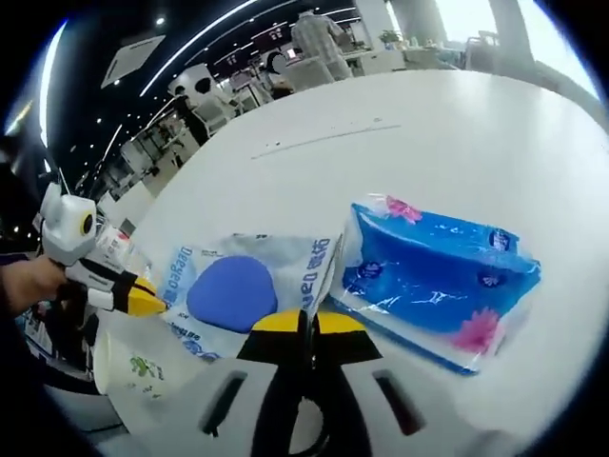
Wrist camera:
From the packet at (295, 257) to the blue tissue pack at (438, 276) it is 11.0 cm.
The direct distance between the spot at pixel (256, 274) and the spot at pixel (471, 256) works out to 16.0 cm.
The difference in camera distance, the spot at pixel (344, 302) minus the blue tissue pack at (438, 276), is 3.5 cm.
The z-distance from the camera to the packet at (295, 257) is 16.5 cm.
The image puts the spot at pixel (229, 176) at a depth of 36.9 cm.
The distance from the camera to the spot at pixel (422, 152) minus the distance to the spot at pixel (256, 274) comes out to 4.3 cm.
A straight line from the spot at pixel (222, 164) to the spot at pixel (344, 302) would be 44.2 cm long.
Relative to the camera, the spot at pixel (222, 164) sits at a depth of 44.7 cm.
